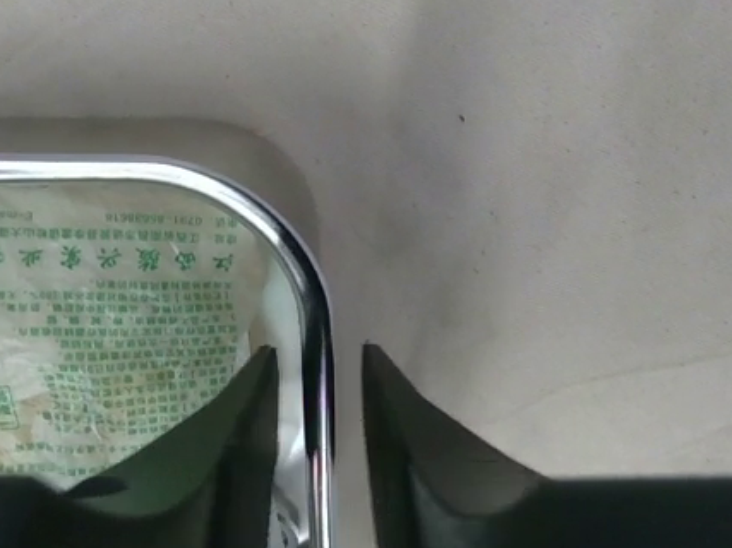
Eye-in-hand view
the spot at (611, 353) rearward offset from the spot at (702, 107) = 3 centimetres
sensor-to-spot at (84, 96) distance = 14 centimetres
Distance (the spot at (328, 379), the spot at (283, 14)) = 7 centimetres
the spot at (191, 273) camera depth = 14 centimetres
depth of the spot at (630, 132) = 14 centimetres
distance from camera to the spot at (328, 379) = 14 centimetres
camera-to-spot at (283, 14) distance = 13 centimetres
